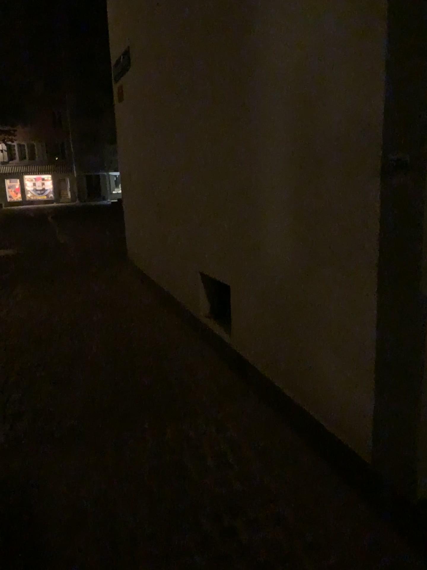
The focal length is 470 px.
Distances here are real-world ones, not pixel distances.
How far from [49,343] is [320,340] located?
100 inches

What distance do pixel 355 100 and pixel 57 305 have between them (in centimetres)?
394

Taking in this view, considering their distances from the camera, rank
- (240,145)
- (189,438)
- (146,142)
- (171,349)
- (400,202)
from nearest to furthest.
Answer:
(400,202) → (189,438) → (240,145) → (171,349) → (146,142)

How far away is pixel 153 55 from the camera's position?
4277mm

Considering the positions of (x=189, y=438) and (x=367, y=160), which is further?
(x=189, y=438)

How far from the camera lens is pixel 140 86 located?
4863mm

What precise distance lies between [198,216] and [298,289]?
1.49 metres

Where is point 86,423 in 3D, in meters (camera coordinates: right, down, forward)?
(-0.71, 0.82, 2.69)

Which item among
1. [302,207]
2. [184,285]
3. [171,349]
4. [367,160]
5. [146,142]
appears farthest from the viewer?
[146,142]

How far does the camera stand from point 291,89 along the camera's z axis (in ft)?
7.23

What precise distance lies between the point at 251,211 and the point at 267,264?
34cm

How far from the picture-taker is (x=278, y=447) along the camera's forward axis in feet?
7.84

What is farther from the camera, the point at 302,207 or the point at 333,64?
the point at 302,207

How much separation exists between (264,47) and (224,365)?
203 centimetres

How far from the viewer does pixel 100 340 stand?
12.9 ft

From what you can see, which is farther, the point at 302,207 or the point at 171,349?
the point at 171,349

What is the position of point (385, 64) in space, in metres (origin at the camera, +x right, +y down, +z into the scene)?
(0.59, -0.73, 1.63)

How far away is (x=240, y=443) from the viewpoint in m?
2.44

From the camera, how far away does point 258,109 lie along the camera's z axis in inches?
99.8

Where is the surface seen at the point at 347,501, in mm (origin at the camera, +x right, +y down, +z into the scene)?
(573, 946, 2020)

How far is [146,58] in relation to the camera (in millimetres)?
4488

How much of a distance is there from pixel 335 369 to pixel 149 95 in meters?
3.47

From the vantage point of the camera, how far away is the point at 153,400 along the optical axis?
2918mm
